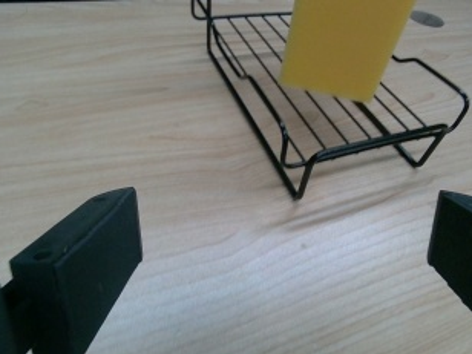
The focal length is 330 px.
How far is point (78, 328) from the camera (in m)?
0.065
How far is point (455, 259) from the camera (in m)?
0.082
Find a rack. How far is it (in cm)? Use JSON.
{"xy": [328, 127], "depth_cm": 27.9}
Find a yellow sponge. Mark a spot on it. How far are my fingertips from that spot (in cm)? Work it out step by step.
Where the fingertips would meet: pixel (279, 206), depth ≈ 11.4 cm
Yellow sponge: pixel (345, 31), depth ≈ 20.7 cm
Ahead = object depth - fingertip depth = 20.7 - 11.4 = 9.3 cm
Right of the fingertips ≈ 4.9 cm
Down from the fingertips ≈ -10.3 cm
Total distance = sqrt(ahead^2 + right^2 + down^2) = sqrt(9.3^2 + 4.9^2 + (-10.3)^2) = 14.7 cm
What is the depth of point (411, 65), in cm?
36.5
